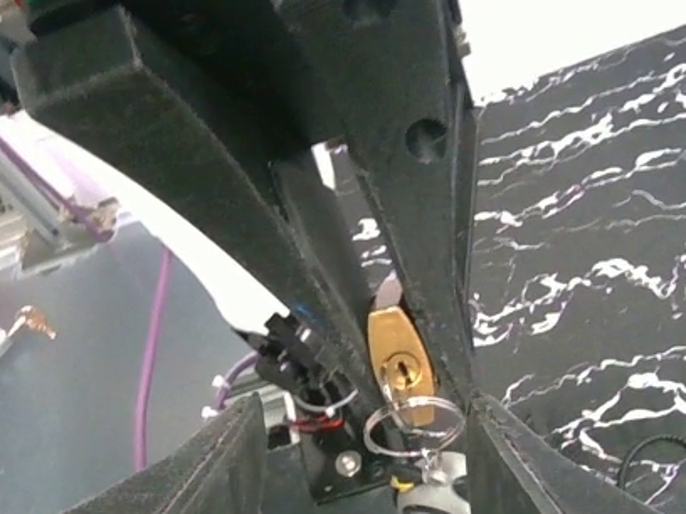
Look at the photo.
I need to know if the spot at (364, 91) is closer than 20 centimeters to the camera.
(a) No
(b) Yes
b
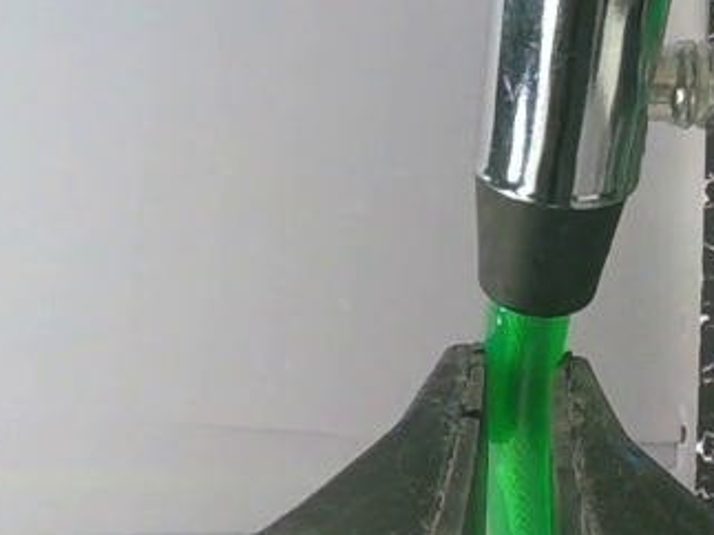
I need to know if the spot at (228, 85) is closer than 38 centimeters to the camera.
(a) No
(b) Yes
a
